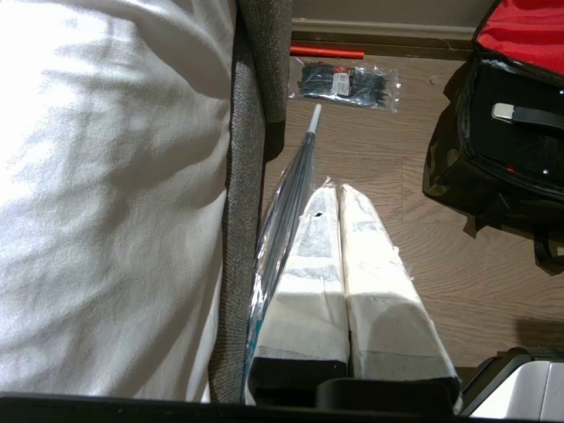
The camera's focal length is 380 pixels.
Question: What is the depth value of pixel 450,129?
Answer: 24.5 in or so.

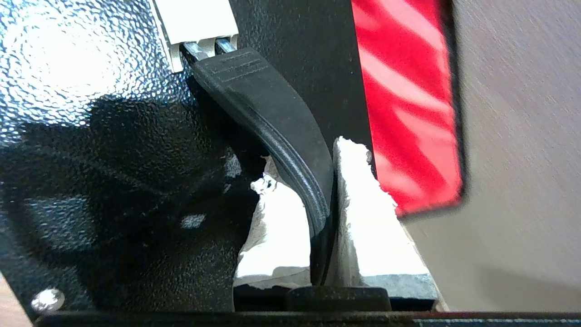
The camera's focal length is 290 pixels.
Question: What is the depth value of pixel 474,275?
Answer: 17.3 in or so.

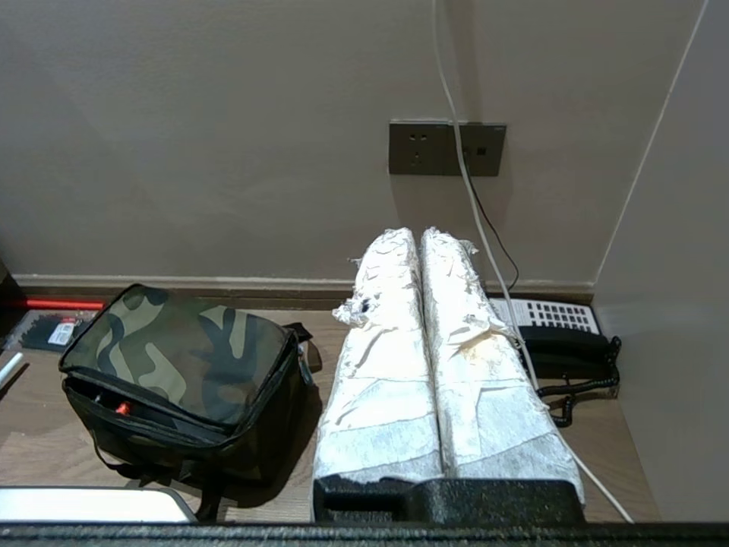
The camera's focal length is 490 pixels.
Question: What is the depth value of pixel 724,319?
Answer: 22.5 in or so.

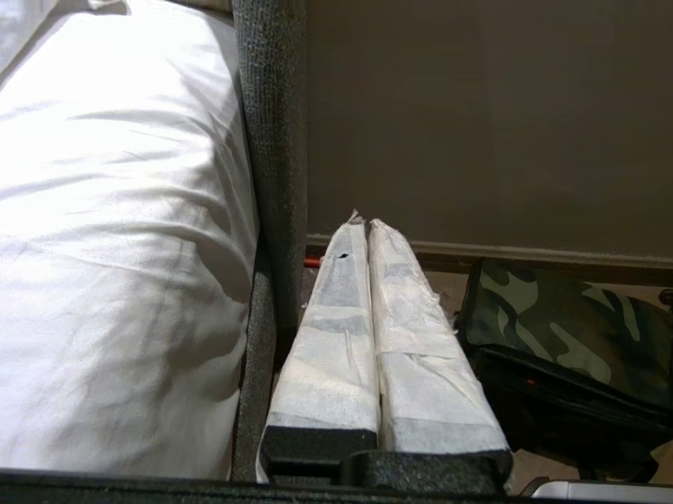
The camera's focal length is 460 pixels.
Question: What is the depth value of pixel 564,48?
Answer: 25.5 in or so.

